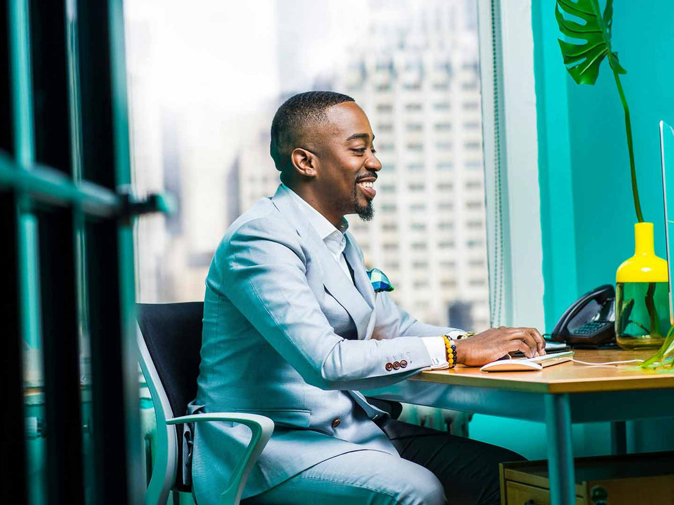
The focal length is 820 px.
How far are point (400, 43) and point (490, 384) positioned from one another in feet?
6.52

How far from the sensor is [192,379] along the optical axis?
2.04 meters

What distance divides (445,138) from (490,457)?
1446 mm

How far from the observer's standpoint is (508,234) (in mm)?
3146

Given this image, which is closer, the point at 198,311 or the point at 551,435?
the point at 551,435

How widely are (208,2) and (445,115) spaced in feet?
3.19

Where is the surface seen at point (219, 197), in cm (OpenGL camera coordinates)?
(-42, 20, -291)

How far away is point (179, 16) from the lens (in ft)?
9.54

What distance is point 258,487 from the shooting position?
1709 mm

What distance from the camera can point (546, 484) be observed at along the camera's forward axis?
1.40 meters

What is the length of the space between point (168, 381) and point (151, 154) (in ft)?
3.77

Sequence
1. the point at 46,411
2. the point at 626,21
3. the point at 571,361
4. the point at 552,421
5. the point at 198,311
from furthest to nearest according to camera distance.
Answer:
the point at 626,21, the point at 198,311, the point at 571,361, the point at 552,421, the point at 46,411

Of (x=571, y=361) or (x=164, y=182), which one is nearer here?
(x=571, y=361)

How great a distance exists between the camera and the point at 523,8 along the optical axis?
318 centimetres

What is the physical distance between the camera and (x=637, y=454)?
1614 millimetres

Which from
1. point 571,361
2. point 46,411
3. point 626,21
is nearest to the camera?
point 46,411

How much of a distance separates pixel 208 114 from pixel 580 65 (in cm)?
129

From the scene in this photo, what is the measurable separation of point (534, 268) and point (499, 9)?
3.36 feet

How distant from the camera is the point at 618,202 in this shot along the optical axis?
2911 mm

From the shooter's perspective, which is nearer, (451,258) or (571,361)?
(571,361)

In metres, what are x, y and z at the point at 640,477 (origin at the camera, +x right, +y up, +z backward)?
(0.52, -0.39, -1.38)

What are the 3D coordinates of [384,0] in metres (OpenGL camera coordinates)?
(0.18, 0.96, -3.09)

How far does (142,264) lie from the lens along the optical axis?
2829mm
